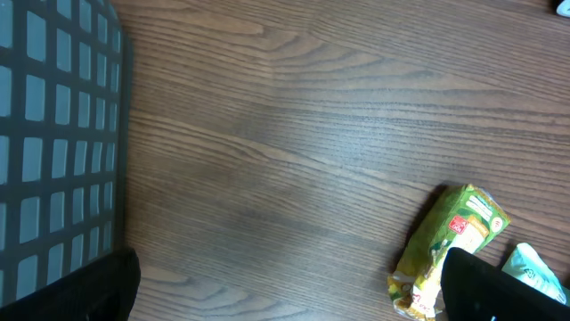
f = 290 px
Relative to the jaws, the side-to-side position of the yellow-green packet @ [466, 219] is 164 mm to the right.
The axial distance from the jaws to the yellow-green packet @ [466, 219] is 140 mm.
